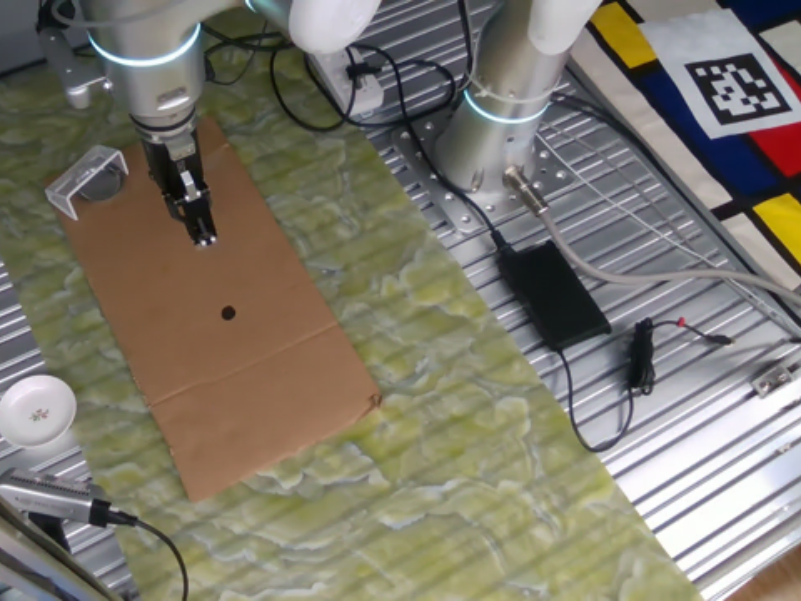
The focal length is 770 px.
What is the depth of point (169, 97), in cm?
72.3
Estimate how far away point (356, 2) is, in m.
0.629
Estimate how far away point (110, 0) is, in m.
0.617
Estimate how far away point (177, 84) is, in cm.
71.4
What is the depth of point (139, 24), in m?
0.638
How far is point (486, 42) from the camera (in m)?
1.008
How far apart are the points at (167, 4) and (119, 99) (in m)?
0.132
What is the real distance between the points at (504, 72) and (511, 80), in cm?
1.5
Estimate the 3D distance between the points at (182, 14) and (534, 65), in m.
0.519
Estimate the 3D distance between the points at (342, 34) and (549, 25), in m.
0.387
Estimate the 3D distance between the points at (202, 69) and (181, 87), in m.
0.036
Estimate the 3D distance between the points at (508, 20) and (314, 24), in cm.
43.2
